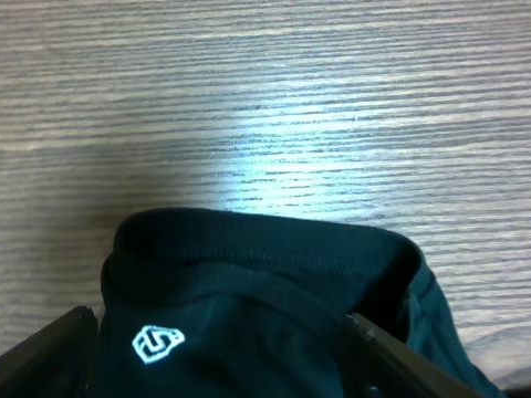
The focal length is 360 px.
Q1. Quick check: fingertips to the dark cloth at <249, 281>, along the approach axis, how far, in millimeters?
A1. 44 millimeters

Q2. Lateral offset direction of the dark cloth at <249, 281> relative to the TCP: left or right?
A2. Right

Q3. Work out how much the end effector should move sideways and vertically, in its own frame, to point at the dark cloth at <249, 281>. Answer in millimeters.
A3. Right by 12 millimeters, down by 21 millimeters

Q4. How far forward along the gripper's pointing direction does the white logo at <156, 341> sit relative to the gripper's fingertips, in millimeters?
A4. 27 millimeters

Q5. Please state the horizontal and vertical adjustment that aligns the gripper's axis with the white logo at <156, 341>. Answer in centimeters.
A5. Left by 2.3 centimeters, down by 3.5 centimeters

